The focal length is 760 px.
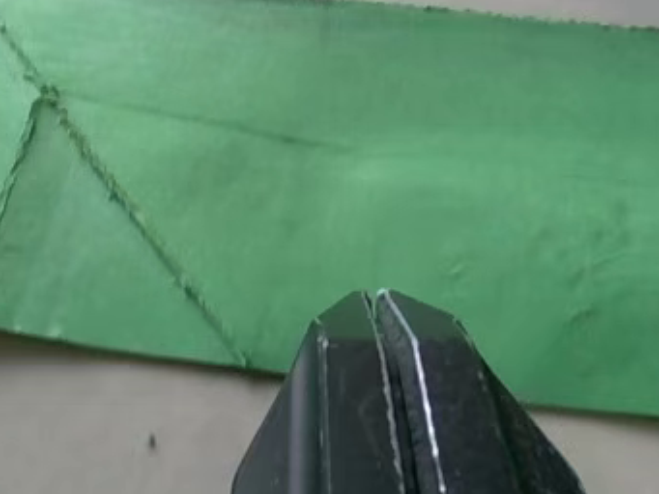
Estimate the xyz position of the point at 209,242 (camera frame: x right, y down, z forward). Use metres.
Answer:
(-0.017, -0.001, 0.109)

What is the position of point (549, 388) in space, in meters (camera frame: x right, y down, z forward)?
(0.028, 0.018, 0.098)

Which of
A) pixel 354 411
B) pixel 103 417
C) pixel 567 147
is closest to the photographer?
pixel 354 411

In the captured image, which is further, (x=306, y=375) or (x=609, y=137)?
(x=609, y=137)

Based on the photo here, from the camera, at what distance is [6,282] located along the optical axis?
10.4cm

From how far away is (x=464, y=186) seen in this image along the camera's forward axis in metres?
0.117

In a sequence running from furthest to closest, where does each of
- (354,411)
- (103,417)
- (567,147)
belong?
1. (567,147)
2. (103,417)
3. (354,411)

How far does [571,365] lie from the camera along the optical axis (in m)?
0.100

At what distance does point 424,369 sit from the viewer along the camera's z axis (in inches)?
2.75

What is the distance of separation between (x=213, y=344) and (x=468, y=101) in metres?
0.059

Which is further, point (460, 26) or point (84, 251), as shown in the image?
point (460, 26)

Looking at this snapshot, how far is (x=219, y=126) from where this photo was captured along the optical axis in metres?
0.121

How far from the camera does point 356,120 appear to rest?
123 mm

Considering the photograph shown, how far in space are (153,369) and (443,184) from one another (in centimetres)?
5.1

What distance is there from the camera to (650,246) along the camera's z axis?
11.0 cm

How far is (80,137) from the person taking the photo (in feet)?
0.387

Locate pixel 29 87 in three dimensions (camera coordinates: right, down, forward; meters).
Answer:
(-0.049, -0.026, 0.124)

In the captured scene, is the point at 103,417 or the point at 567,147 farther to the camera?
the point at 567,147

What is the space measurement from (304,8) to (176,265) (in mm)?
58

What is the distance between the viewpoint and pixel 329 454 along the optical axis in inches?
2.45

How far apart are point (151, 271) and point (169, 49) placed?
0.147 ft

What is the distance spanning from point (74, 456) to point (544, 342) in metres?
0.063
